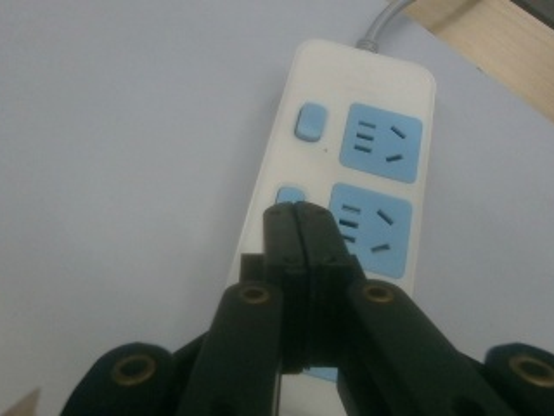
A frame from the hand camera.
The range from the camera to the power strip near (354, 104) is 18 cm.
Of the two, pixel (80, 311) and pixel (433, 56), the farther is pixel (433, 56).
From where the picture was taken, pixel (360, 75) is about 19 cm away.
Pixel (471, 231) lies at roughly 20 cm from the camera.
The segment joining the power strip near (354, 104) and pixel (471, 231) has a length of 9 cm.
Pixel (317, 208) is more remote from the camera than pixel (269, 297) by 4 cm.
